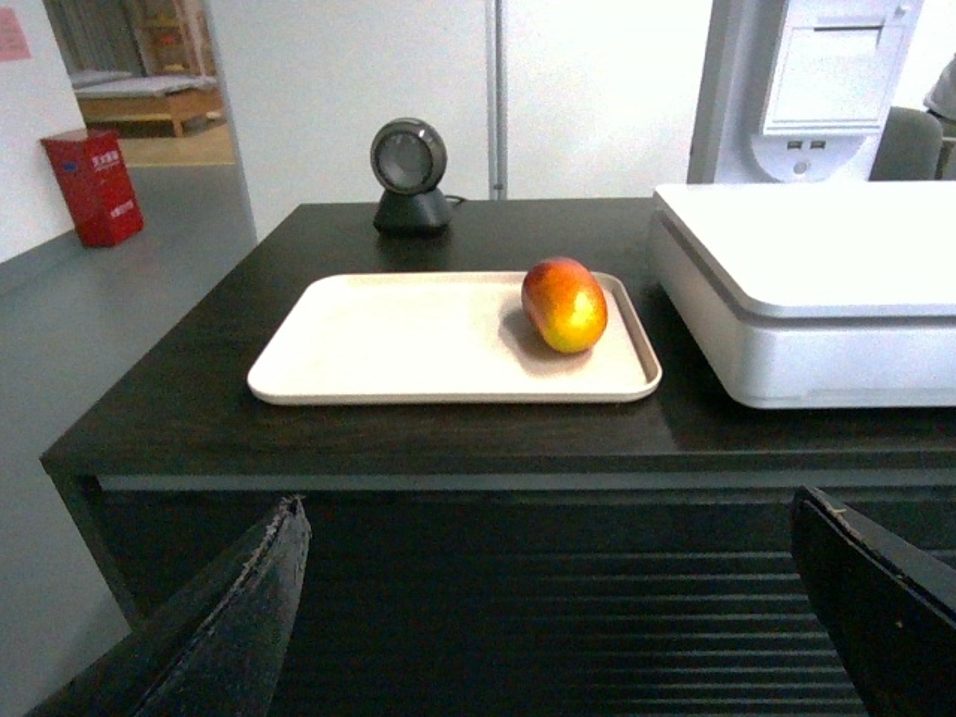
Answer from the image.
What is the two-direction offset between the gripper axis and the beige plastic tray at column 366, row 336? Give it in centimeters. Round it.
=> 11 centimeters left and 16 centimeters down.
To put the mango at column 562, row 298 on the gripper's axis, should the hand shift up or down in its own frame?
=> Down.
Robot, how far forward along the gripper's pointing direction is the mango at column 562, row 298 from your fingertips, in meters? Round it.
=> Roughly 0.35 meters.
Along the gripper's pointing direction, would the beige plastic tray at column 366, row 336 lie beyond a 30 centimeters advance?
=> Yes.
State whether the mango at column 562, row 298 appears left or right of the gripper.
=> Right.
